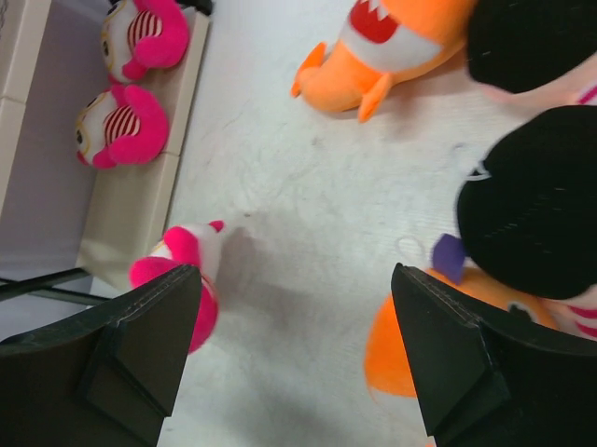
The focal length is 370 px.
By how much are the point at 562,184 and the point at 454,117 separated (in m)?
0.168

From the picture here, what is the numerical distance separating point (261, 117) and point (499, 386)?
45.4cm

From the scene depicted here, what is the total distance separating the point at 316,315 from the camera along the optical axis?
0.382 metres

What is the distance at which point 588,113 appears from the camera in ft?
0.620

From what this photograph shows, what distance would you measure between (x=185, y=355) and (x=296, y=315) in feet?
0.895

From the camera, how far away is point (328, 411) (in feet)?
1.168

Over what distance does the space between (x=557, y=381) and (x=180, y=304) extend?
10.8cm

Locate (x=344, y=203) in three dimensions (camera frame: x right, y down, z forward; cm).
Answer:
(5.0, -2.0, 38.3)

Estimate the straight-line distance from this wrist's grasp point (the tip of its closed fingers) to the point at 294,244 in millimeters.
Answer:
267

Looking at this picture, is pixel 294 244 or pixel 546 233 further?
pixel 294 244

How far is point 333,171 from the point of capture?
1.309ft

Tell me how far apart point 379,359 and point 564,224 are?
5.27 inches

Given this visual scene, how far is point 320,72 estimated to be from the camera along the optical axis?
367mm

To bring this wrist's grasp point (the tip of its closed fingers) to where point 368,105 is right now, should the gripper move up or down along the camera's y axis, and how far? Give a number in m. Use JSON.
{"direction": "up", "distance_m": 0.120}

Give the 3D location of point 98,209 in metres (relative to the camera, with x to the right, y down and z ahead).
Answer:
(-0.370, -0.023, 0.681)

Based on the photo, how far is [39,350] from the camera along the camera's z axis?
62 mm

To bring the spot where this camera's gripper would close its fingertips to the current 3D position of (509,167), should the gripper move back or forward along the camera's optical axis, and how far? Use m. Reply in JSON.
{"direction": "forward", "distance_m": 0.053}

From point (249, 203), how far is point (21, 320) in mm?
506

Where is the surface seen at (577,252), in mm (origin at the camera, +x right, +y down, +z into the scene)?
(143, 16, 185)

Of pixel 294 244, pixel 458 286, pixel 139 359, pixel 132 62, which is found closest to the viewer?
pixel 139 359

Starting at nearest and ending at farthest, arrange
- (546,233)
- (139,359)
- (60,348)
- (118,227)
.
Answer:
(60,348) < (139,359) < (546,233) < (118,227)

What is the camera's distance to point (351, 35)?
1.043ft

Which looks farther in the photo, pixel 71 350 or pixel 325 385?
pixel 325 385

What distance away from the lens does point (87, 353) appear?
0.072 meters

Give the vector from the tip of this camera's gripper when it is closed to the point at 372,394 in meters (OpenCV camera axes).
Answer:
(0.054, 0.097, 0.095)

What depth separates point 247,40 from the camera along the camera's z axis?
0.528 metres

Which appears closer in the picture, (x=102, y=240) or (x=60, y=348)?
(x=60, y=348)
